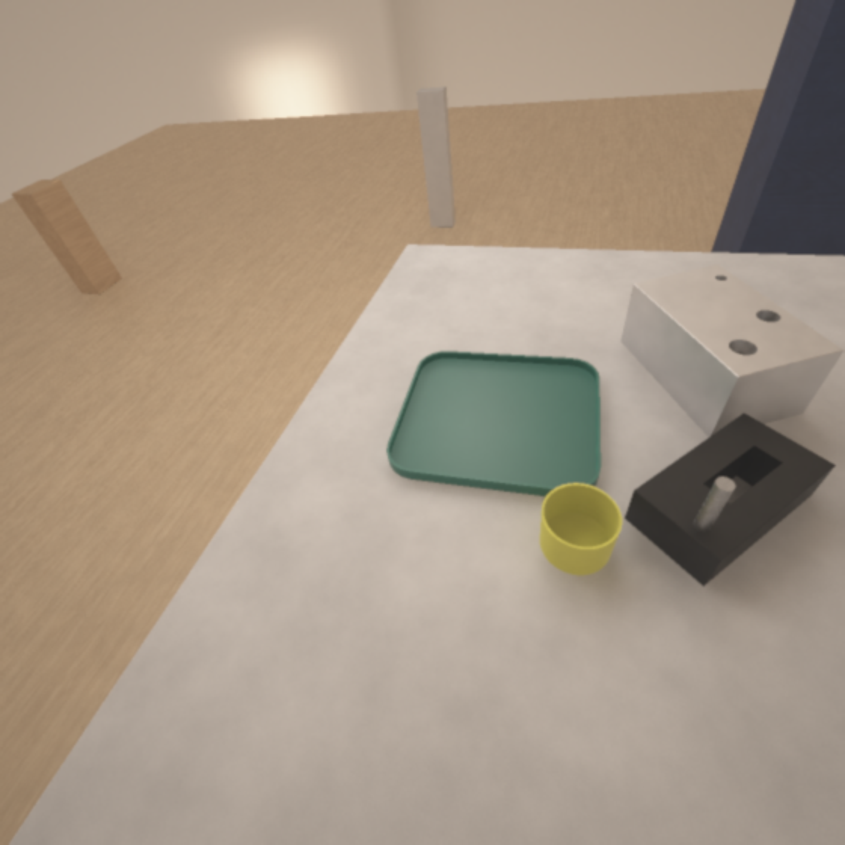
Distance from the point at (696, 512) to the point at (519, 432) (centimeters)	14.1
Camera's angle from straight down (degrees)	45
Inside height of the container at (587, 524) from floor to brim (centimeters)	3.1
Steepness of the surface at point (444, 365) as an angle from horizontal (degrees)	2
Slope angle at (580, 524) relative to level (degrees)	0
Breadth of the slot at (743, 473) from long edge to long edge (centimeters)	1.9
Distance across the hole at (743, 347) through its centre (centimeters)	1.8
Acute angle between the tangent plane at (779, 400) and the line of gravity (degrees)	0
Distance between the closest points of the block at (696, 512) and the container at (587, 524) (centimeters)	1.7
